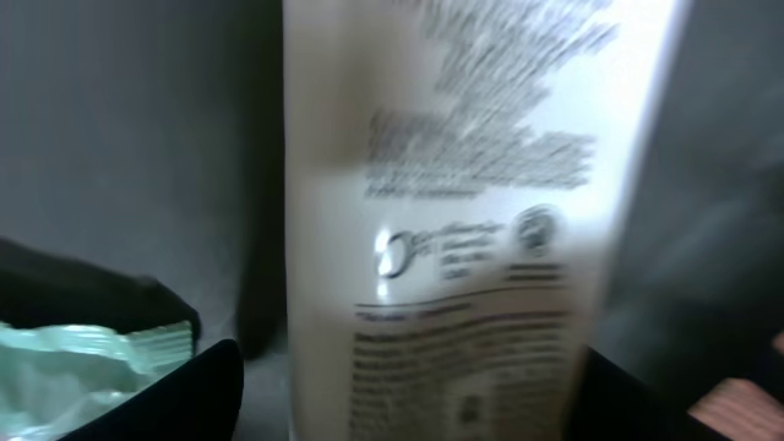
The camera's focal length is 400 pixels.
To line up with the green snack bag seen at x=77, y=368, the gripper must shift left.
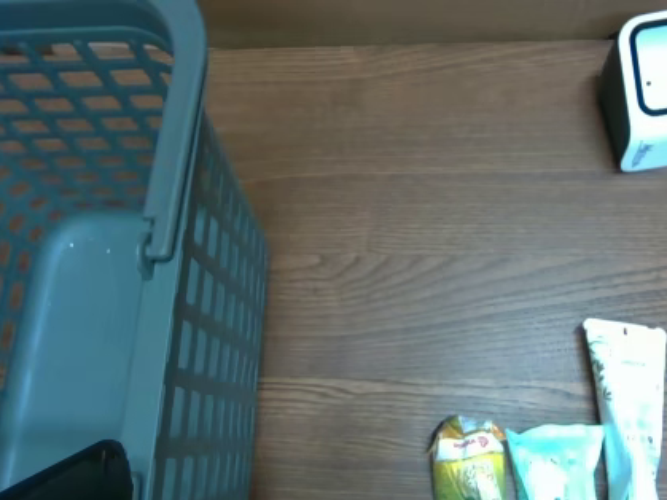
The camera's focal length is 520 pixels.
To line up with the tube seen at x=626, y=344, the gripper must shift right.
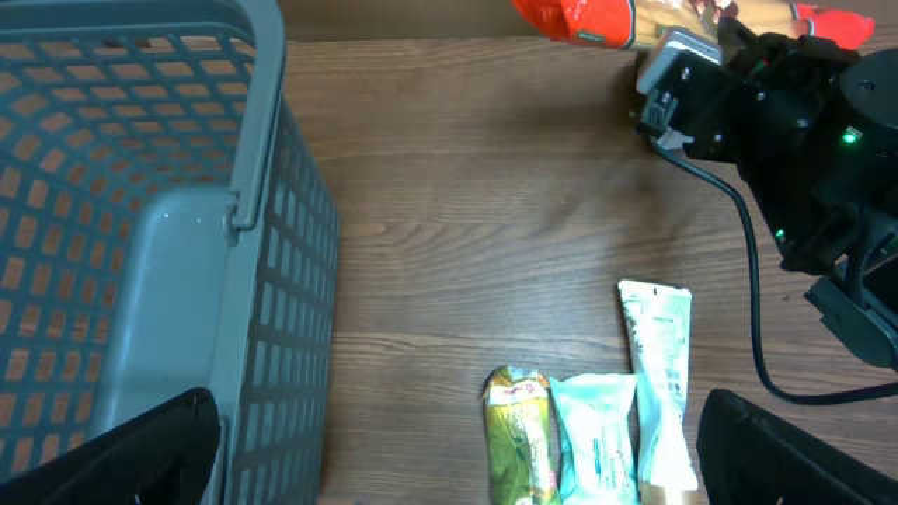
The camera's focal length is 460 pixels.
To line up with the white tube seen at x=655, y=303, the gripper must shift right.
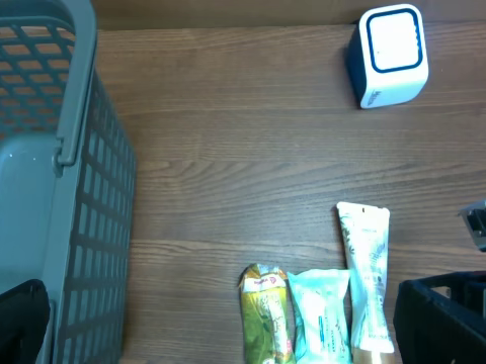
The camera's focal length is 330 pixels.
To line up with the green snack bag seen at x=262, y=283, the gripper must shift right.
